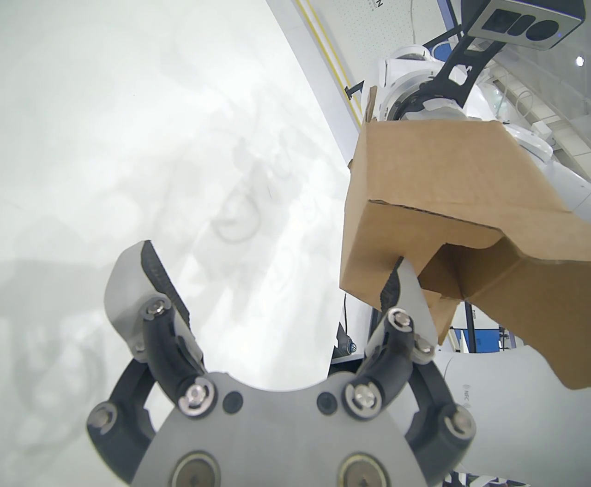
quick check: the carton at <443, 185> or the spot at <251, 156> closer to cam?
carton at <443, 185>

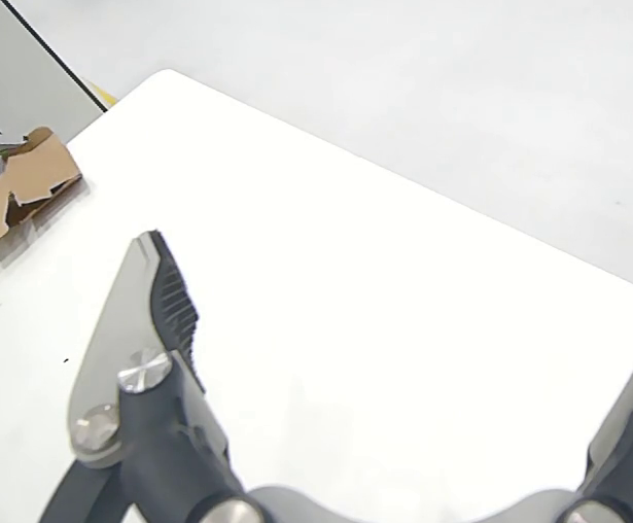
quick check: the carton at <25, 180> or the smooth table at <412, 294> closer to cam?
smooth table

